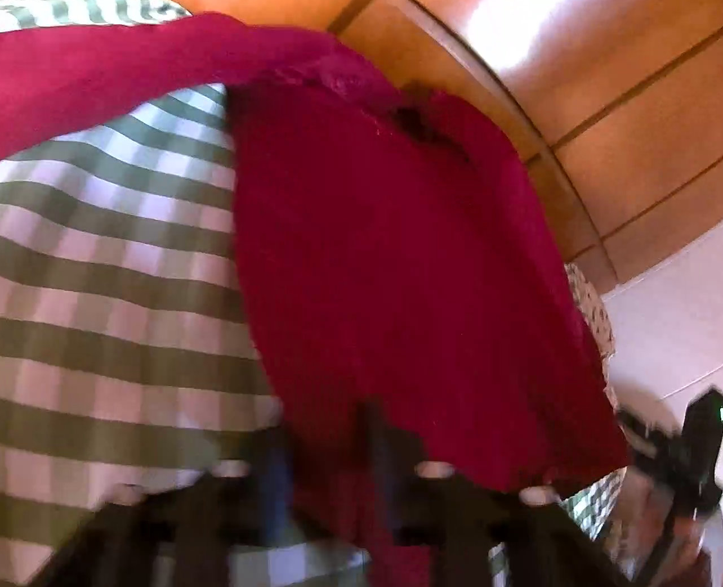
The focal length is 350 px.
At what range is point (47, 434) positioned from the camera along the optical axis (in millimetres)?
58

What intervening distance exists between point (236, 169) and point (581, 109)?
1.859ft

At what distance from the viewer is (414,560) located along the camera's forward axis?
98 millimetres

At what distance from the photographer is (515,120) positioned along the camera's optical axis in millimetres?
455

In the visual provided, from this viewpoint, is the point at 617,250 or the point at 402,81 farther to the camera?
the point at 617,250

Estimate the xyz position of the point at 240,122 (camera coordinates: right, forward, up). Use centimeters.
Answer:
(-6.7, 17.3, 9.9)

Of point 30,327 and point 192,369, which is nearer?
point 30,327

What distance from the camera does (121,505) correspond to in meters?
0.05

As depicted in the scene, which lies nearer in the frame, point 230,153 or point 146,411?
point 146,411

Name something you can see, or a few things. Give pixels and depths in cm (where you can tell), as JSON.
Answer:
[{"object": "red garment", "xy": [386, 259]}, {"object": "wooden headboard", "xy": [555, 56]}, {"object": "green-checked bedcover", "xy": [48, 304], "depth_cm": 7.3}]

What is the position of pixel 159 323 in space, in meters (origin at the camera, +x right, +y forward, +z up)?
(-0.066, 0.099, -0.009)

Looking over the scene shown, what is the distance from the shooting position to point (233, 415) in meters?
0.10

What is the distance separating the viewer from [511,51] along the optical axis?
353 mm

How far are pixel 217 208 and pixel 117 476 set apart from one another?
0.11 metres

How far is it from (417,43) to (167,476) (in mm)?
472

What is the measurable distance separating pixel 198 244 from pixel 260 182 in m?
0.05

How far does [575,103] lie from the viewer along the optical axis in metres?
0.42

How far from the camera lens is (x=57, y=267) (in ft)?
0.26
